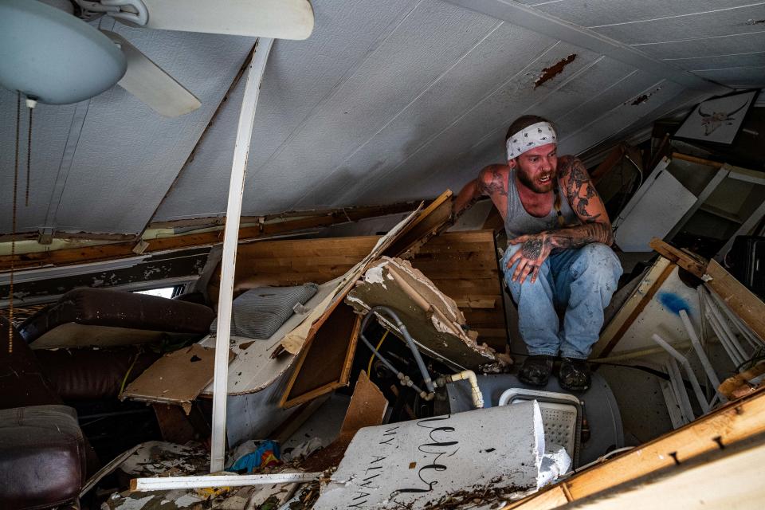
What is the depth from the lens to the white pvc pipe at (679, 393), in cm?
231.1
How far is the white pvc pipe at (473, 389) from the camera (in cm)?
219.9
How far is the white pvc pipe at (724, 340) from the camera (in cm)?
210.7
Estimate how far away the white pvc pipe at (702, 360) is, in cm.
223.8
